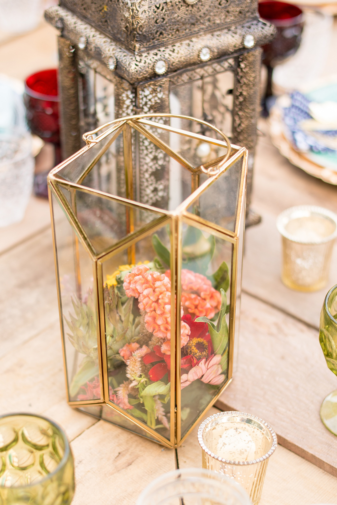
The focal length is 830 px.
Operator: Please report the distance between the lens and the gold metal frame. (in centimeters) Return JSON.
Robot: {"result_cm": 55.8}
Operator: How far is the surface at (102, 397) away from the gold metal frame at pixel (144, 232)? (in centimeters) Return JSON.
Robot: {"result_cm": 15.2}
Operator: Distance from camera: which is greater, the gold geometric lantern at pixel (149, 275) or the surface at (84, 11)? Return JSON.
Robot: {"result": "surface at (84, 11)"}
Operator: Is the pink celosia bloom at pixel (154, 303) more than 25 cm from where the picture was taken? Return JSON.
Robot: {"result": true}
Operator: From this vantage point, how far off is the surface at (120, 371)? (in centimeters) Return JSON.
Robot: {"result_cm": 62.2}
Operator: Straight-line distance, the pink celosia bloom at pixel (154, 303) to the gold geometric lantern at pixel (149, 275)? (in centimeters) Return JSON.
Robot: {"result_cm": 2.1}
